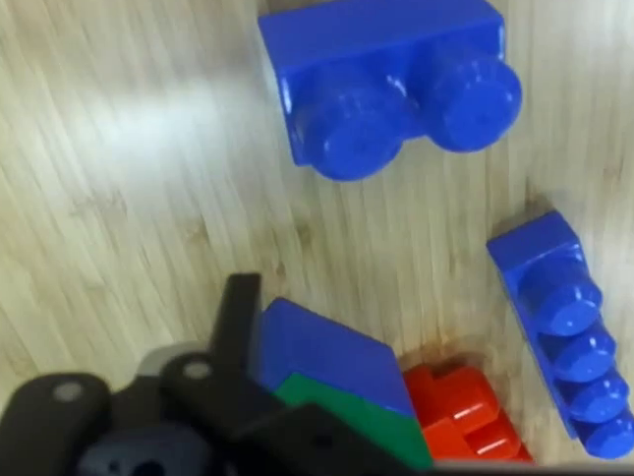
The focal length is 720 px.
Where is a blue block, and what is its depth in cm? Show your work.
Location: (391, 68)
Opposite edges: (281, 104), (505, 50)
Apparent span = sqrt((505 - 281)**2 + (104 - 50)**2) = 230 px
Physical span ~ 5.8 cm
Depth = focal length * physical span / apparent span = 720 * 5.8 / 230 = 18.2 cm
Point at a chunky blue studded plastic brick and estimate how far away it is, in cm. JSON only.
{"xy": [308, 345], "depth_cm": 27.2}
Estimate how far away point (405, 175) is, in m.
0.26
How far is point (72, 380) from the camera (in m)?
0.11
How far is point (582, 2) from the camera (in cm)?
23.3
